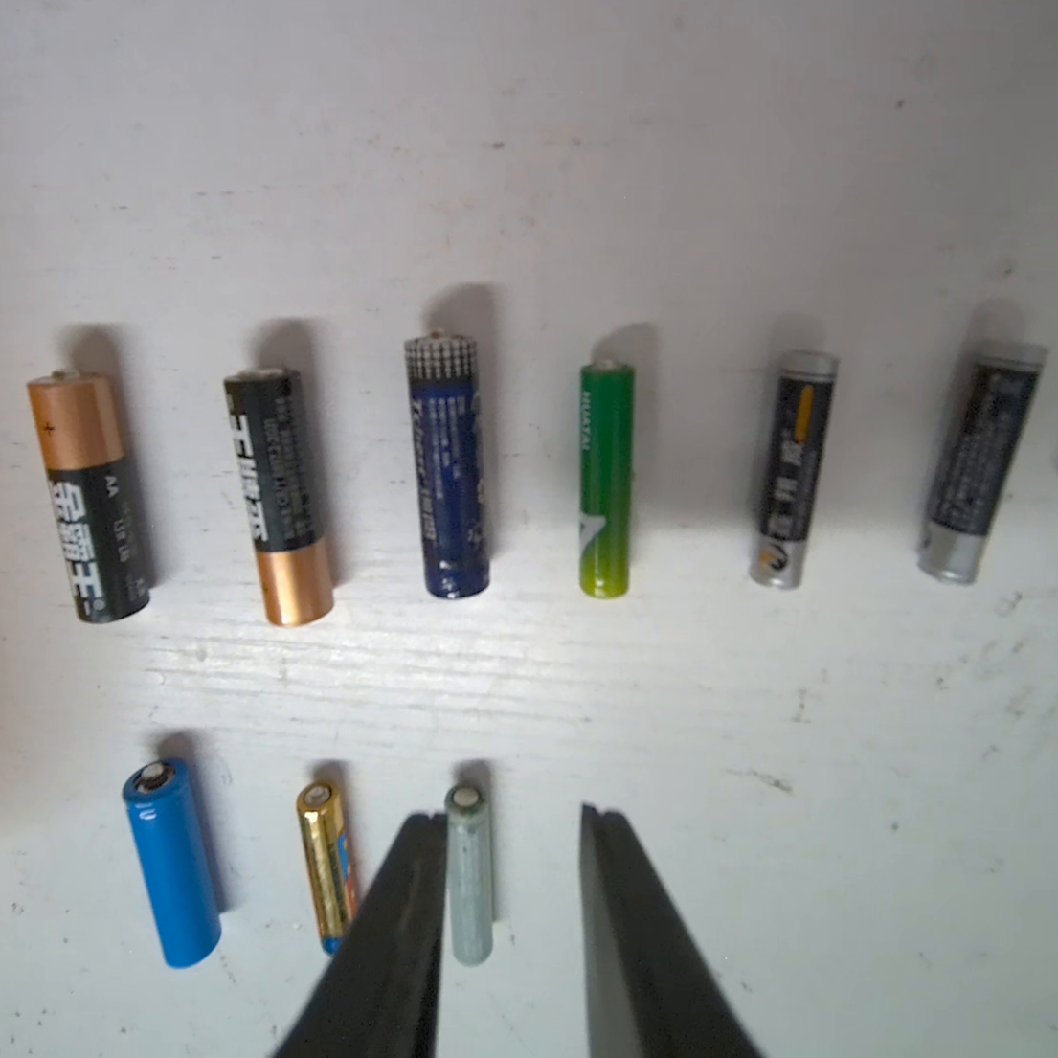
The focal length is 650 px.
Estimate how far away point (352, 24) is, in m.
0.111
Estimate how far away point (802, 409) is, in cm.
11.4
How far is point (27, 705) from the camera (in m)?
0.158
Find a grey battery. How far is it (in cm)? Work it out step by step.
Location: (467, 874)
Edge pixels: (468, 780), (472, 965)
Apparent size = √((472 − 468)² + (965 − 780)²) = 185 px
Actual size ≈ 4.5 cm
Depth = focal length × actual size / apparent size = 650 × 4.5 / 185 = 15.8 cm
